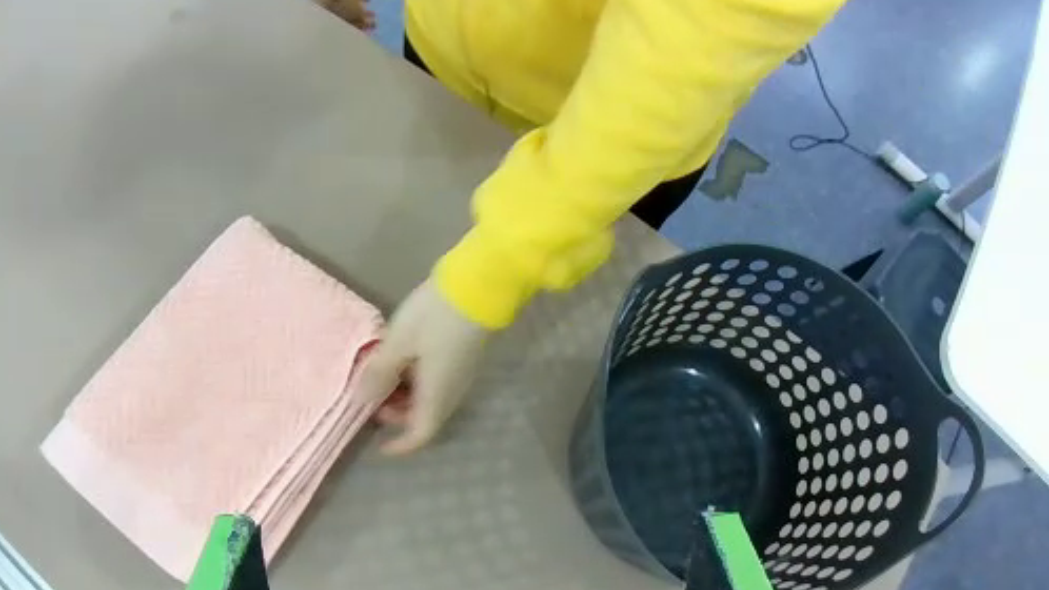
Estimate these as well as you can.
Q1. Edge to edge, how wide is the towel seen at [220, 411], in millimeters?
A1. I'd estimate 257mm.

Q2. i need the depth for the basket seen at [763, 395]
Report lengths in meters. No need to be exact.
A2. Depth: 0.63m.

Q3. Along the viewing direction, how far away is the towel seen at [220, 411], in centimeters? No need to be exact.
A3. 57cm, roughly.

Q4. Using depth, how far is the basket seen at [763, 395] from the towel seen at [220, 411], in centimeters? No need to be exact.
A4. The distance is about 45cm.

